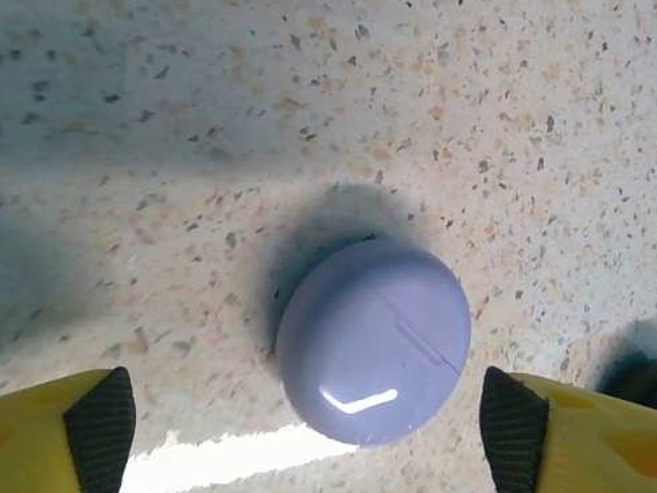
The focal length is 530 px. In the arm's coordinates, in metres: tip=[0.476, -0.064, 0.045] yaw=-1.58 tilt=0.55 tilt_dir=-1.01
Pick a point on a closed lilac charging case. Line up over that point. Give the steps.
Closed lilac charging case: pixel (373, 327)
Where the gripper would land: (243, 329)
Gap right in the picture ≈ 0.022 m
Gap up in the picture ≈ 0.004 m
Picture right, in the arm's axes = (cos(yaw), sin(yaw)) = (cos(-1.58), sin(-1.58)) = (-0.009, -1.000)
Picture up, in the arm's axes = (-sin(yaw), cos(yaw)) = (1.000, -0.009)
Move = gap right × picture right + gap up × picture up = 0.022 × (-0.009, -1.000) + 0.004 × (1.000, -0.009) = (0.004, -0.022) m
New position = tip + move = (0.476, -0.064) + (0.004, -0.022) = (0.480, -0.086) m
Length of the move = √(0.004² + (-0.022)²) = 0.022 m
Lined up before moving (within 0.02 m)? 0.022 ≥ 0.02, so no
